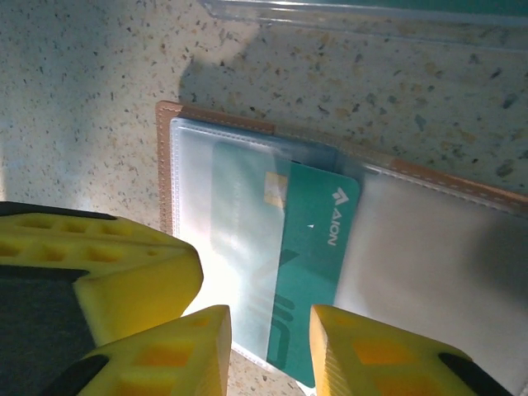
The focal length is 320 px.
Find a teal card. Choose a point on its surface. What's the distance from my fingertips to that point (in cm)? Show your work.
Where the fingertips would meet: at (270, 321), depth ≈ 9.3 cm
Teal card: at (322, 198), depth ≈ 9.8 cm
Ahead = object depth − fingertip depth = 9.8 − 9.3 = 0.5 cm
Right of the fingertips ≈ 1.6 cm
Down from the fingertips ≈ -3.5 cm
Distance = √(ahead² + right² + down²) = √(0.5² + 1.6² + (-3.5)²) = 3.9 cm
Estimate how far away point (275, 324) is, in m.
0.123
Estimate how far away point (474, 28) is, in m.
0.075
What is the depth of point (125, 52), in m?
0.147
